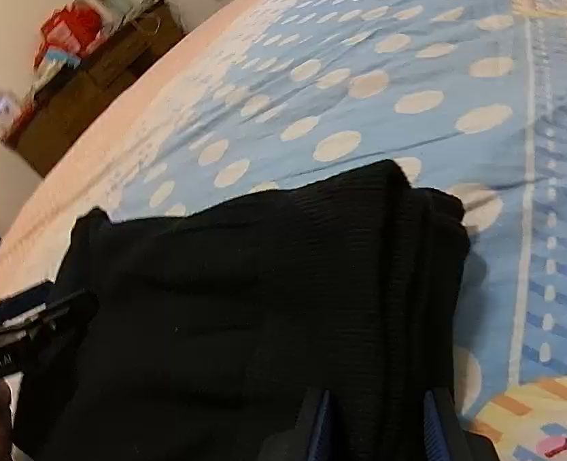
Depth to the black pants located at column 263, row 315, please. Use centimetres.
I'd estimate 15.3 cm.

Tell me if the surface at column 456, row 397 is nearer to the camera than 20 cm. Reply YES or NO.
YES

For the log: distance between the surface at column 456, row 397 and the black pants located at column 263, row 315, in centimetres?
Around 7.5 cm.

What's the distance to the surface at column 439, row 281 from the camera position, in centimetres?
Approximately 12.9 cm.

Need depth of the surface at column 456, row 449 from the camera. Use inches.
The surface at column 456, row 449 sits about 3.0 in away.

